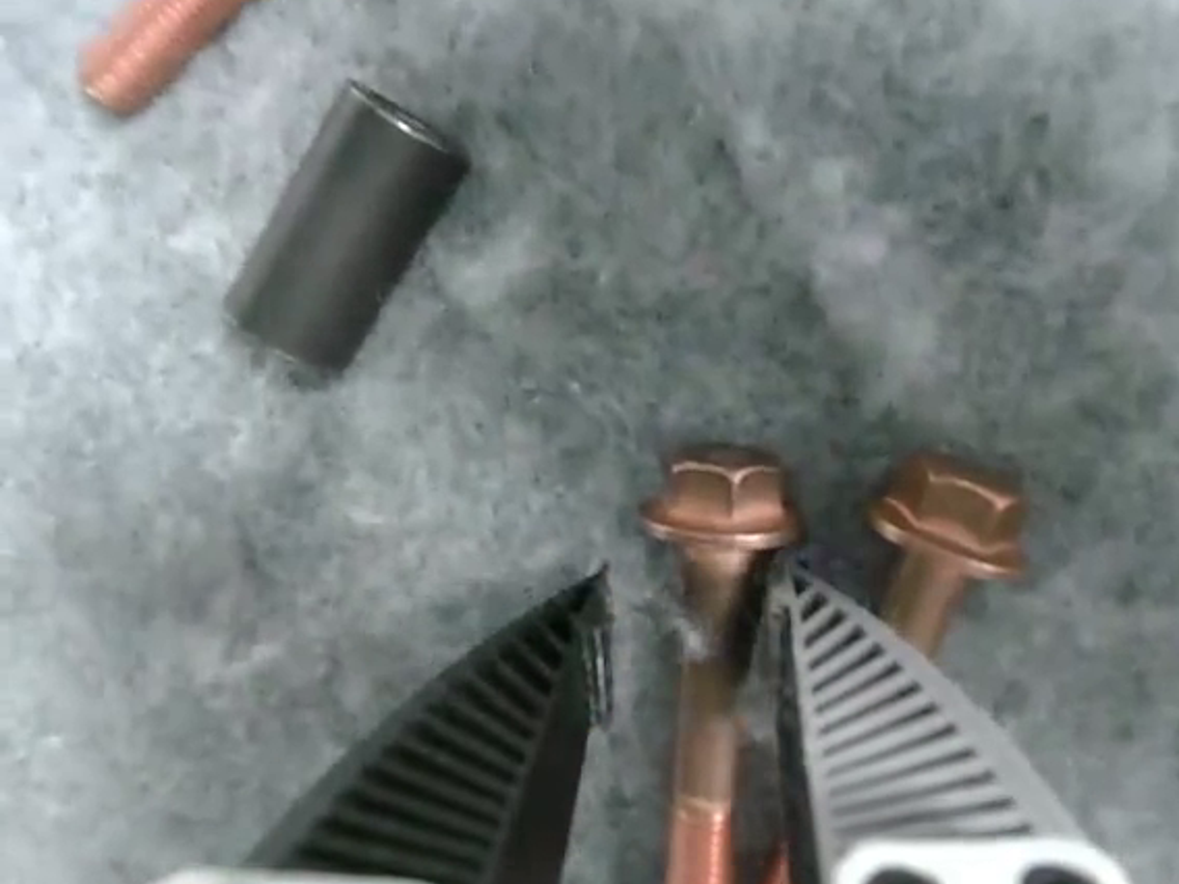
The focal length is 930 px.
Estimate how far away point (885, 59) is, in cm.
11.3
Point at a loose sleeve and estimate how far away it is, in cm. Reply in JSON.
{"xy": [343, 223], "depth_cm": 11.7}
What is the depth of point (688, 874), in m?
0.125
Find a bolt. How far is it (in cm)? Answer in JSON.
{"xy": [721, 513], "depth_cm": 11.2}
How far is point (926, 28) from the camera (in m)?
0.112
